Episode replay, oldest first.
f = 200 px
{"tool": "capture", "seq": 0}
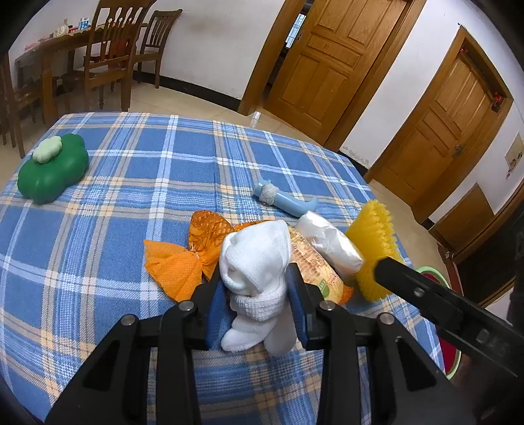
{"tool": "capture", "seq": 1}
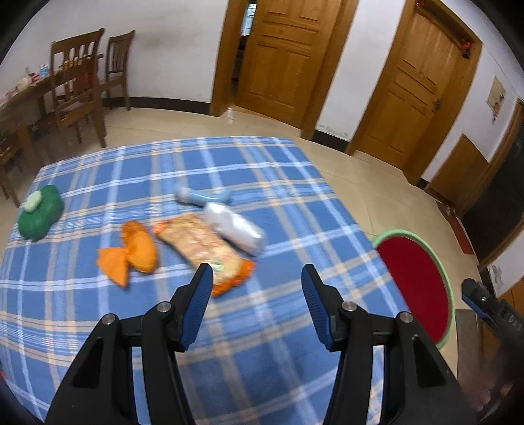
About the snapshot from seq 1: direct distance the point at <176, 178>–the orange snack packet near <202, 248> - 13.8 centimetres
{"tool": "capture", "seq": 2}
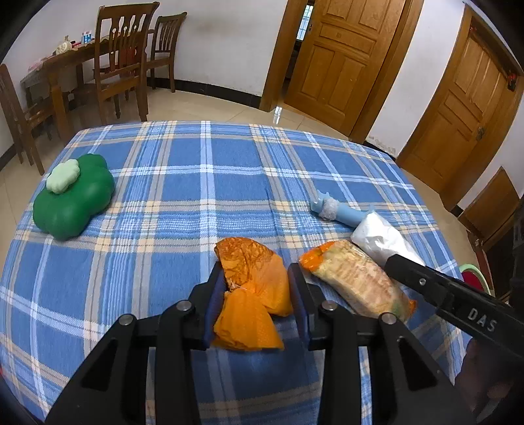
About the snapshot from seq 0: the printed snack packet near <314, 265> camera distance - 15.1 centimetres
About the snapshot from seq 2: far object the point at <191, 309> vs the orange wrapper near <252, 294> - The orange wrapper near <252, 294>
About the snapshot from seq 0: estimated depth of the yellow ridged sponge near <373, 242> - 13.8 centimetres
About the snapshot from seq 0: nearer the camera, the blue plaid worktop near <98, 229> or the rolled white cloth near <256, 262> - The rolled white cloth
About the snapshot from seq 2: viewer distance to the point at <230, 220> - 15.9 centimetres
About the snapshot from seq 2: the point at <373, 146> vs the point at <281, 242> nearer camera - The point at <281, 242>
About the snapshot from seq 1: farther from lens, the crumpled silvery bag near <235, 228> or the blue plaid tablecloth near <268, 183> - The blue plaid tablecloth
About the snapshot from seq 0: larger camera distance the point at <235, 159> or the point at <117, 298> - The point at <235, 159>
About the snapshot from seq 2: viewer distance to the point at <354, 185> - 23.0 centimetres
